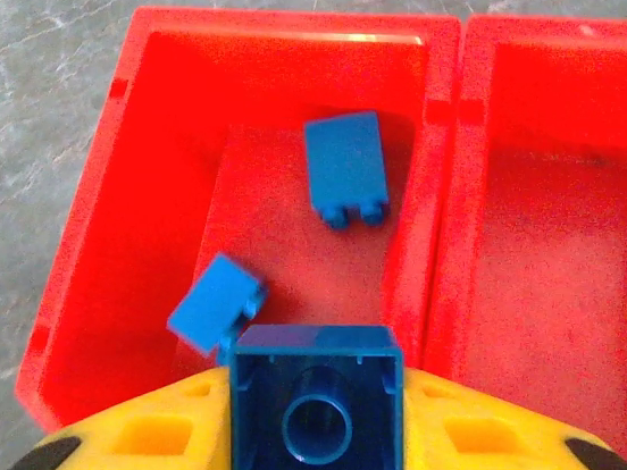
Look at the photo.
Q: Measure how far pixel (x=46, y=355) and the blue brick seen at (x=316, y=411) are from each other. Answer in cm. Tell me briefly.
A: The distance is about 9.8 centimeters.
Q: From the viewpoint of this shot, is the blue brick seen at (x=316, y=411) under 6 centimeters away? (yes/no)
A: No
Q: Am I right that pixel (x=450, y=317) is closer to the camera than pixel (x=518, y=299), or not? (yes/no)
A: Yes
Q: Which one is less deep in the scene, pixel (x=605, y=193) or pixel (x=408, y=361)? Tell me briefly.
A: Looks like pixel (x=408, y=361).
